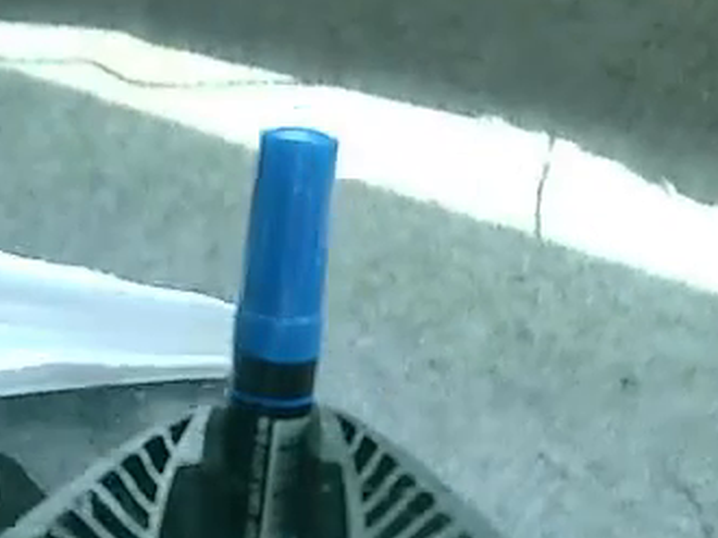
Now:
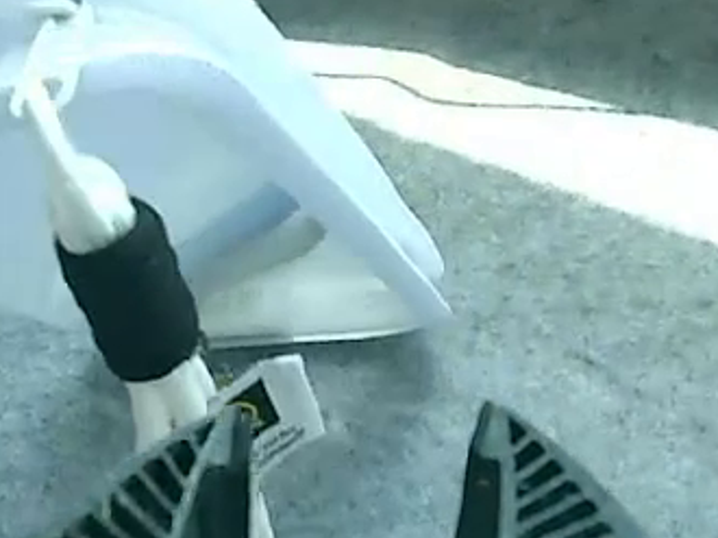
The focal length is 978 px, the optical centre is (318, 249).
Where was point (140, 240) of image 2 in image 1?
moved
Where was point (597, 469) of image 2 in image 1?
hidden
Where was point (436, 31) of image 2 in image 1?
[132, 5]
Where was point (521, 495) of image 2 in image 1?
on the gripper
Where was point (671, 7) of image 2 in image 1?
out of view
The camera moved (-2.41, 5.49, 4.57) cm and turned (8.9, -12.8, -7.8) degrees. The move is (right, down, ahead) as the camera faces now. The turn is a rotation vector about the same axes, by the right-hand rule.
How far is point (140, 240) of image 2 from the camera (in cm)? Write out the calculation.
Same point in image 1: it moved, so can't triangulate
Depth: about 17.7 cm
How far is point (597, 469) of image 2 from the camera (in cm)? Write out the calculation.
Same point in image 1: hidden, so can't triangulate
Depth: about 28.2 cm
